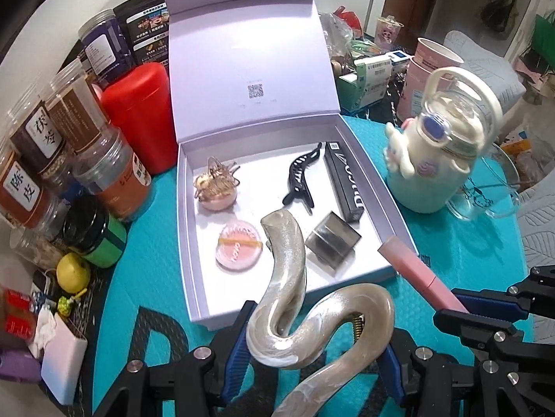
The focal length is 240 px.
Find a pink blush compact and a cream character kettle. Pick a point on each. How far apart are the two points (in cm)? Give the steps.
Pink blush compact: at (238, 250), depth ≈ 25.2 cm
Cream character kettle: at (429, 159), depth ≈ 22.0 cm
Difference in the image plane ≈ 22.5 cm
Depth difference = 25.2 - 22.0 = 3.2 cm
Straight-line distance = √(difference in the image plane² + depth difference²) = √(22.5² + 3.2²) = 22.7 cm
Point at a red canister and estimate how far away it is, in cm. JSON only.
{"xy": [138, 105], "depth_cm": 19.7}
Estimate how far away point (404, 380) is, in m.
0.067
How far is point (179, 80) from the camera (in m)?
0.225
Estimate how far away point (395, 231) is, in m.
0.252
